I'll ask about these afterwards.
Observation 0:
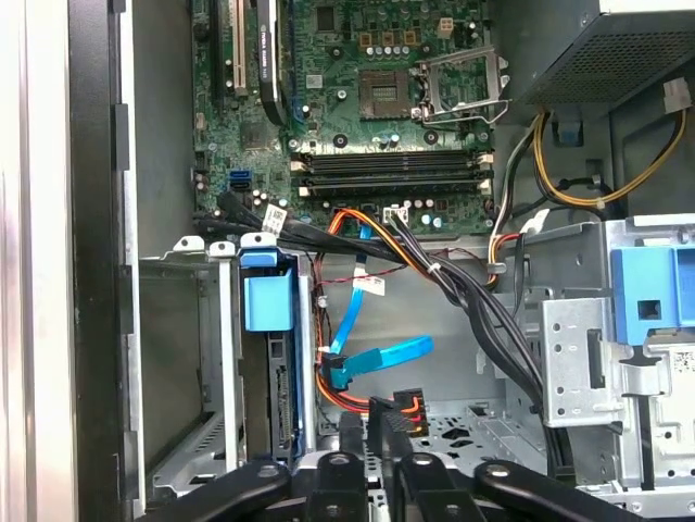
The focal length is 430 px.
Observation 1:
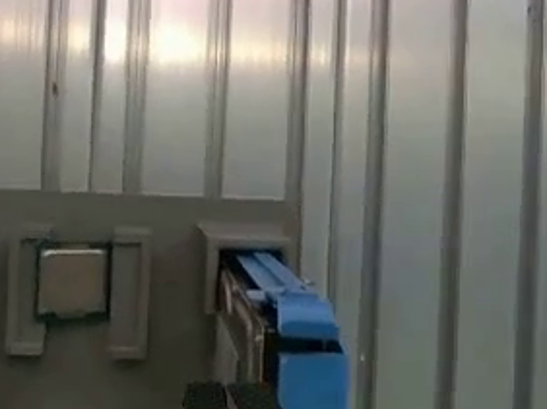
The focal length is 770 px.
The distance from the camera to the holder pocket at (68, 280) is 14 inches.
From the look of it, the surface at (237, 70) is 15 inches from the camera.
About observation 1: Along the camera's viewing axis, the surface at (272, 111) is 15 inches out.
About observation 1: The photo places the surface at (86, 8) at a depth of 14 inches.
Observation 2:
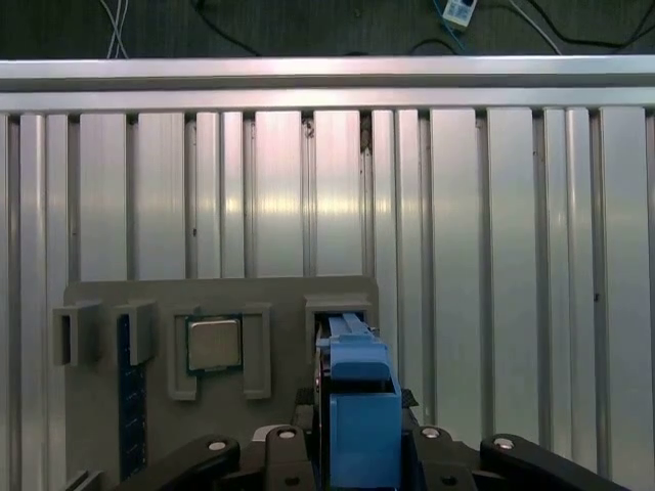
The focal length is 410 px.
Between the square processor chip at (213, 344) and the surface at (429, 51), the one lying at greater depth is the surface at (429, 51).
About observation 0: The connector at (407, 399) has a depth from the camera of 9 inches.
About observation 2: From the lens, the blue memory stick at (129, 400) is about 10 inches away.
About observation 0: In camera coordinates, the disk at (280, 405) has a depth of 8 inches.
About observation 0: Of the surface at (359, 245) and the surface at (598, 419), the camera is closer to the surface at (598, 419).
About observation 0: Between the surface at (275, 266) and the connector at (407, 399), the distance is 4 inches.
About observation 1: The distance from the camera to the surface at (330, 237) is 16 inches.
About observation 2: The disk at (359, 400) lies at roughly 5 inches from the camera.
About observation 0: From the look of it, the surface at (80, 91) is 8 inches from the camera.
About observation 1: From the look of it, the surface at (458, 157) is 16 inches from the camera.
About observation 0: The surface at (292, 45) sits 13 inches from the camera.
